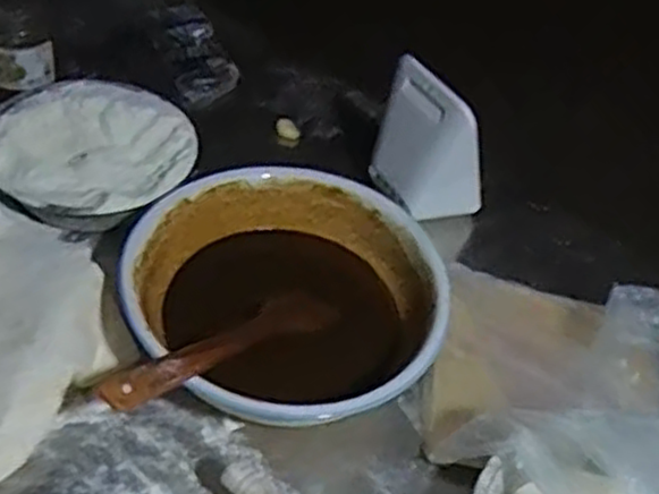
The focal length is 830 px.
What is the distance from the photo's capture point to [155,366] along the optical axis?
1.805 ft

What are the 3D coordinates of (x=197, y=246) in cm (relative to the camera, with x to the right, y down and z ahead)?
(-11.3, -0.1, 71.0)

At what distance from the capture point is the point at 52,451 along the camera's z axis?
1.985 feet

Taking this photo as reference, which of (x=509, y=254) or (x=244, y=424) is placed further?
(x=509, y=254)

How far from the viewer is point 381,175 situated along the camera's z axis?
0.819 m

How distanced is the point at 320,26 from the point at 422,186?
10.85 inches

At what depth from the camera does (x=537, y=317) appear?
747 millimetres

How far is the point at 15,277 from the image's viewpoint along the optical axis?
650 millimetres

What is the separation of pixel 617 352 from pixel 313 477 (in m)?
0.260

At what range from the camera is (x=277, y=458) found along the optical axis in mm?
631

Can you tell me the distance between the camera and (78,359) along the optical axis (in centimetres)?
61.0

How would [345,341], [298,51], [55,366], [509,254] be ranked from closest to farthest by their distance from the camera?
[55,366] → [345,341] → [509,254] → [298,51]

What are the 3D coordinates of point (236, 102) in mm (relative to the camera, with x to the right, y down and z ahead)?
(-104, -162, 922)

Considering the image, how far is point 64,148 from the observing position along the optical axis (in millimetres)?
753

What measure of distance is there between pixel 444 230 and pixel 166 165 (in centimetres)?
28.2

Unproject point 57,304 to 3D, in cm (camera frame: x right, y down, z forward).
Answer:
(-20.7, 4.3, 62.8)

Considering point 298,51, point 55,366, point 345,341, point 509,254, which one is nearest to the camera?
point 55,366

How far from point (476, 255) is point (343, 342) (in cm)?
23.8

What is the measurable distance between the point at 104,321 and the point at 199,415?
0.105m

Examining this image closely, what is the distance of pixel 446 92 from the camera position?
73.9 cm

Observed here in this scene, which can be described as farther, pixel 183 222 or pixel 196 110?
pixel 196 110

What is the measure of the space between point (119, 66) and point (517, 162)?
1.500 feet

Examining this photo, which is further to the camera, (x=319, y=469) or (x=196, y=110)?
(x=196, y=110)
